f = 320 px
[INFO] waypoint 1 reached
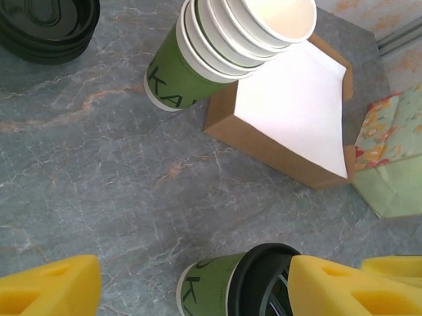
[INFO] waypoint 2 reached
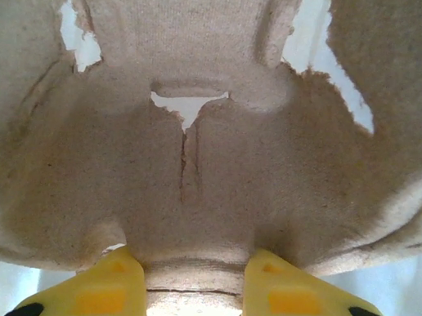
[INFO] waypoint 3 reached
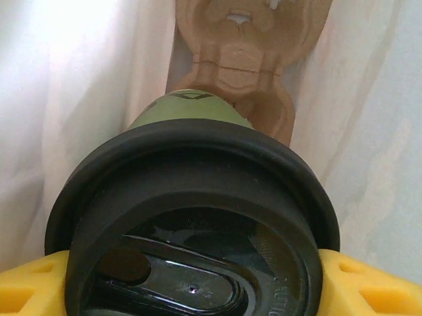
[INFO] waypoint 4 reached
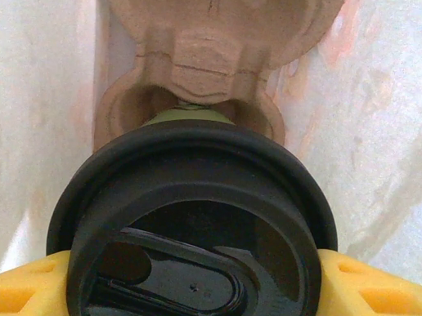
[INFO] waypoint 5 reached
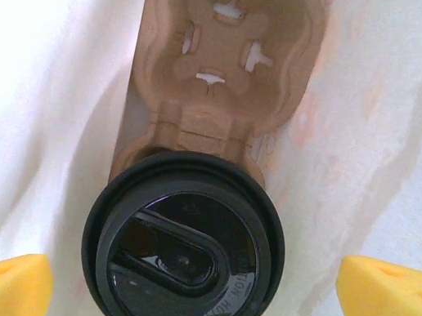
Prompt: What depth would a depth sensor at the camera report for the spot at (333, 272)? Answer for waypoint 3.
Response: 82 millimetres

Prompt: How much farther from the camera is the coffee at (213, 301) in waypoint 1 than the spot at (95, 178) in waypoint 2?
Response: 157 millimetres

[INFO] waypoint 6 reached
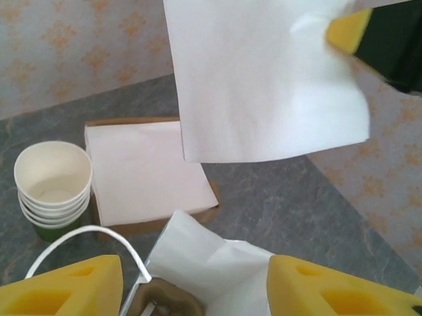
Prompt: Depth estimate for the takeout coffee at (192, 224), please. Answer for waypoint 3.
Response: 77 millimetres

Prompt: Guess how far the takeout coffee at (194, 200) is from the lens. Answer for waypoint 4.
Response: 75 millimetres

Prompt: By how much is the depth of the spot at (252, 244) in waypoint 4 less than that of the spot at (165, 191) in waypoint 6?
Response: 473 millimetres

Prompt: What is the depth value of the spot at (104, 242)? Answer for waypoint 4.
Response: 74 millimetres

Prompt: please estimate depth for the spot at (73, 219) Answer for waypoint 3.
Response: 91 millimetres

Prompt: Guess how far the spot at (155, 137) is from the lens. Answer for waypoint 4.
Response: 84 millimetres

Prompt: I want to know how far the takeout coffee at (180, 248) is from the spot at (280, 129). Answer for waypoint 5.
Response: 116 millimetres

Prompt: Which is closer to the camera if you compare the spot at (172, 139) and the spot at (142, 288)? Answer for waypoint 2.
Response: the spot at (142, 288)

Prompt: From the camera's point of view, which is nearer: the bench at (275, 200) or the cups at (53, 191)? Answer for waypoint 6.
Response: the cups

